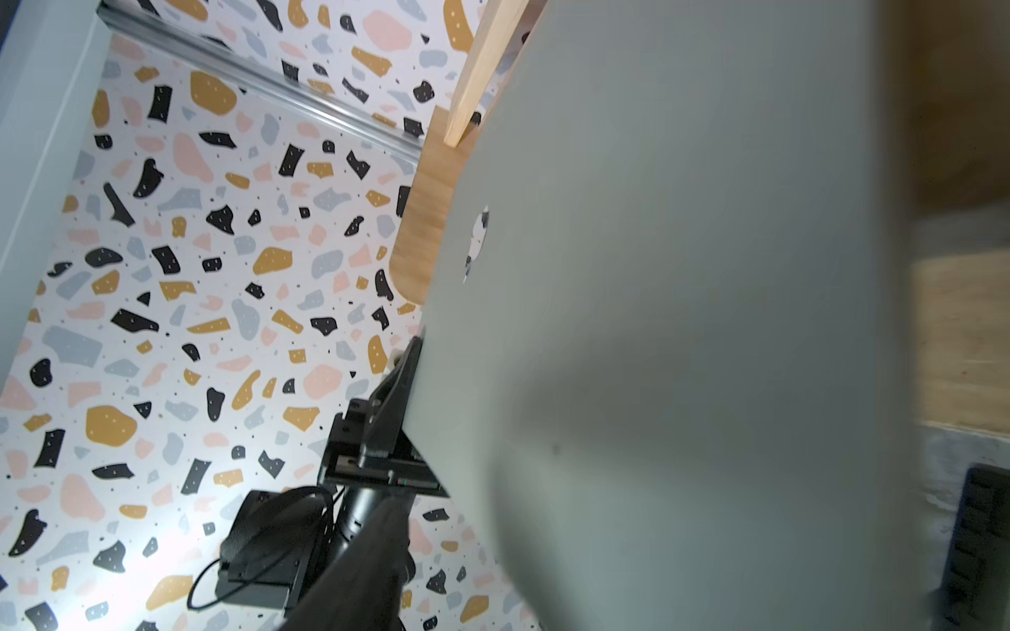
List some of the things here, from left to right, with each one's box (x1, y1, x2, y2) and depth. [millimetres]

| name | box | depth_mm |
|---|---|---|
| wooden board | [389, 108, 480, 305] | 366 |
| light wooden stick | [444, 0, 529, 148] | 274 |

